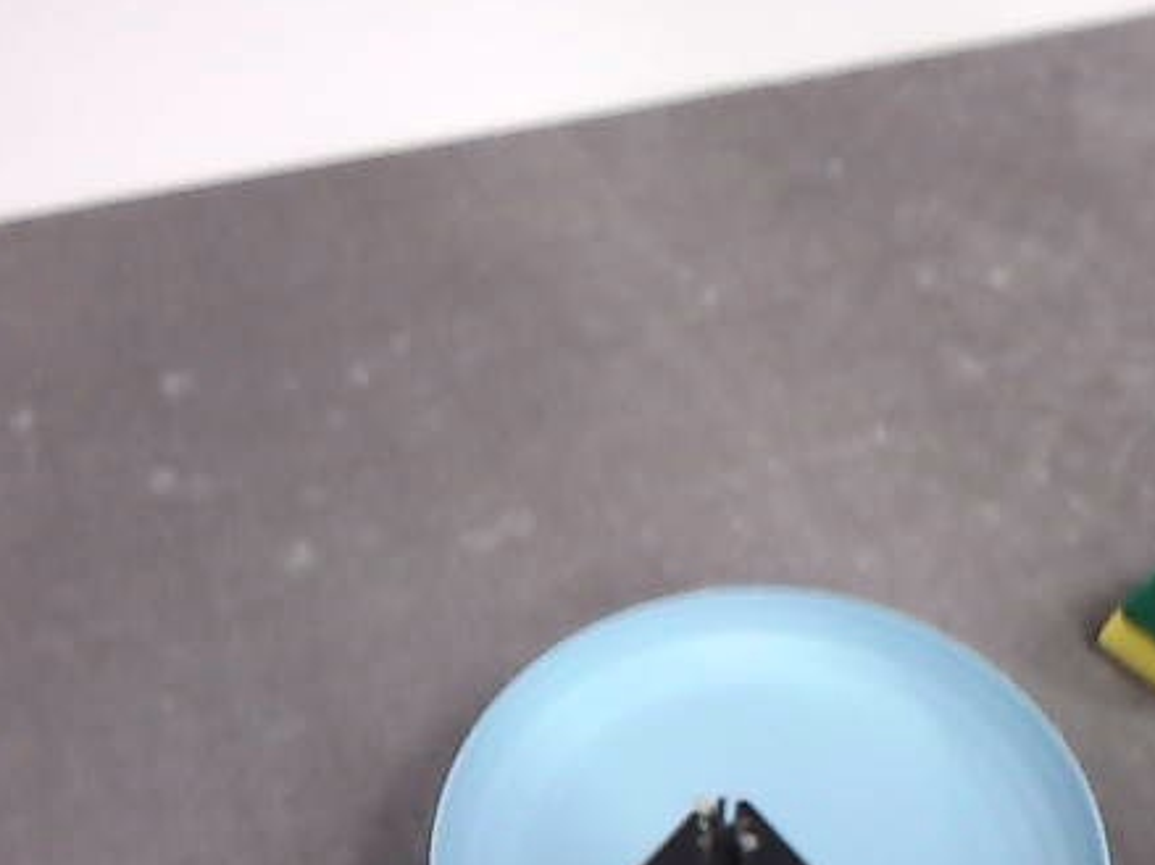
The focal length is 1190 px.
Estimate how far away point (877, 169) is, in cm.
71.5
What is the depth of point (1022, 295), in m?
0.619
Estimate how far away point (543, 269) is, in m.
0.626
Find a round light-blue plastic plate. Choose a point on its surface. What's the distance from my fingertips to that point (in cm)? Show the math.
Where the fingertips would meet: pixel (724, 842), depth ≈ 13.3 cm
Round light-blue plastic plate: pixel (901, 763), depth ≈ 39.7 cm
Forward = object depth - fingertip depth = 39.7 - 13.3 = 26.4 cm
Right of the fingertips ≈ 5.9 cm
Down from the fingertips ≈ 2.7 cm
Distance = √(forward² + right² + down²) = √(26.4² + 5.9² + 2.7²) = 27.2 cm
